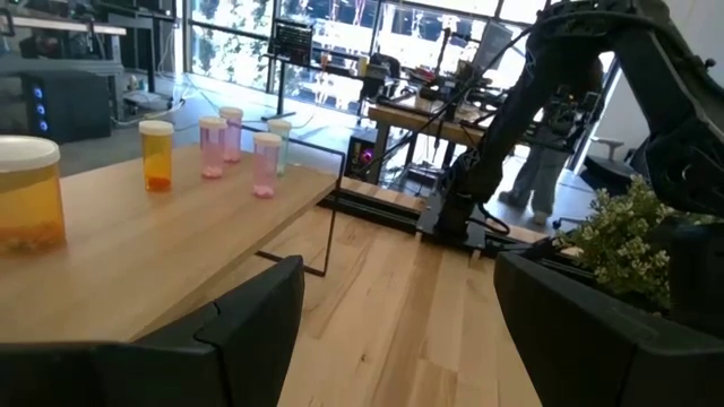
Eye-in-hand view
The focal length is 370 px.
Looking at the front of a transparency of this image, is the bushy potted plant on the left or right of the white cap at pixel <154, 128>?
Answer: right
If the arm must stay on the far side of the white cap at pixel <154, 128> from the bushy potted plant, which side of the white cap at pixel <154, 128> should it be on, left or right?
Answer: left
